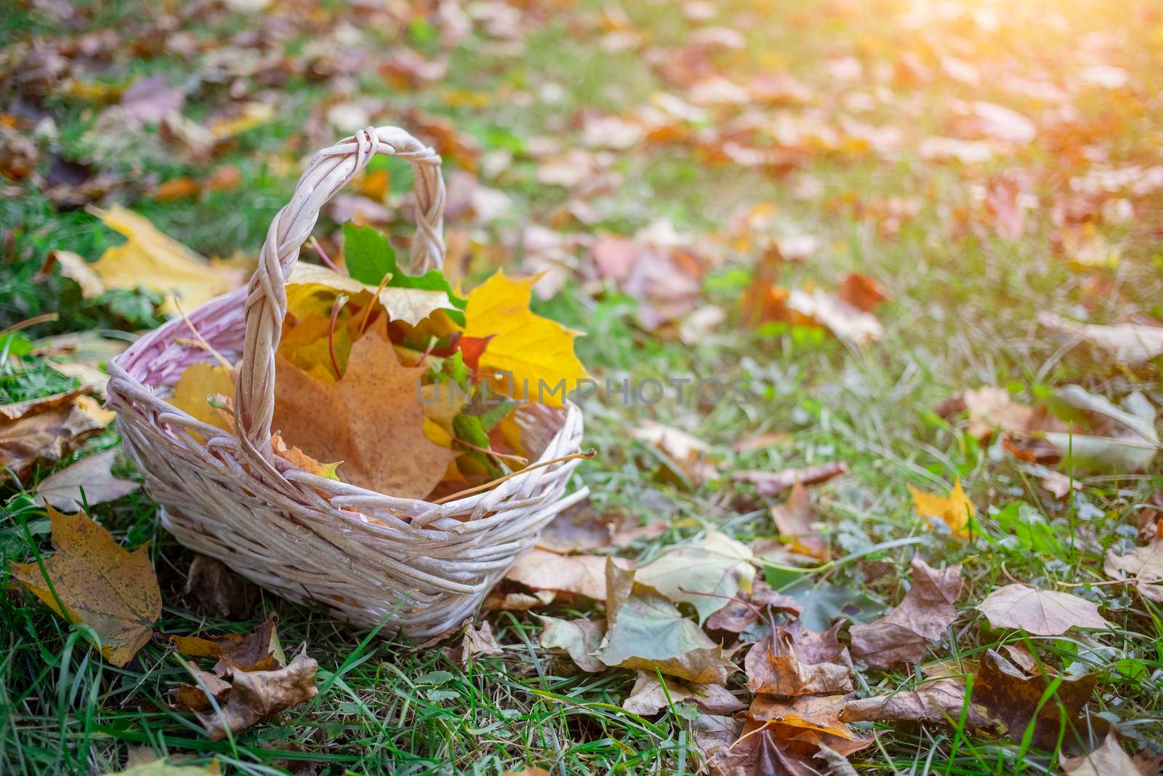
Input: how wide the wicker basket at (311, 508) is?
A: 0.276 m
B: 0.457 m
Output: A: 0.276 m
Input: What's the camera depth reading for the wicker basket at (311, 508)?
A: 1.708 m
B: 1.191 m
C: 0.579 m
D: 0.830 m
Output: C: 0.579 m
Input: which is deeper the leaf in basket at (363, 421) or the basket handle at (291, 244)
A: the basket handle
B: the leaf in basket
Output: B: the leaf in basket
